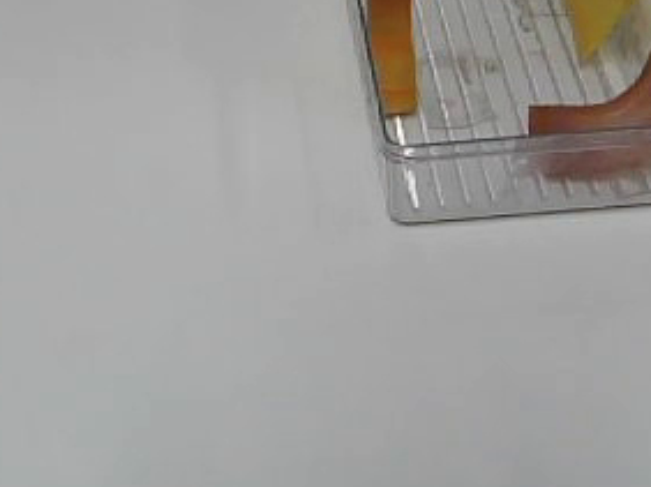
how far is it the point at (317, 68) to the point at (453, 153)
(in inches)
4.9 in.

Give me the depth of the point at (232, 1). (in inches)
22.6 in.

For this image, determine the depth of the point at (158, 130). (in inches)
20.2 in.

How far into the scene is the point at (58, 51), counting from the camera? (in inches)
21.6 in.

